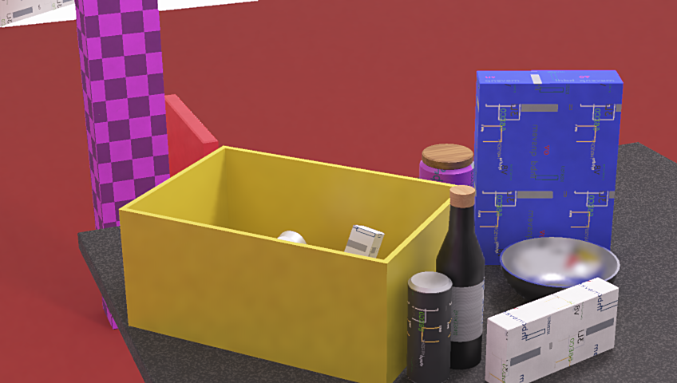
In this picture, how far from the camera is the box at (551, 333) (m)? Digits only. 1.5
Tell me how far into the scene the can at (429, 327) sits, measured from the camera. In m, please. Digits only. 1.5
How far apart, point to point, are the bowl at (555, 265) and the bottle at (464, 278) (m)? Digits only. 0.3
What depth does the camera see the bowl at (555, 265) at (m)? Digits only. 1.8
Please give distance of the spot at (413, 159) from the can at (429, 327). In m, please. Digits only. 2.8
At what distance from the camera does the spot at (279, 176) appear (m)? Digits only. 1.8
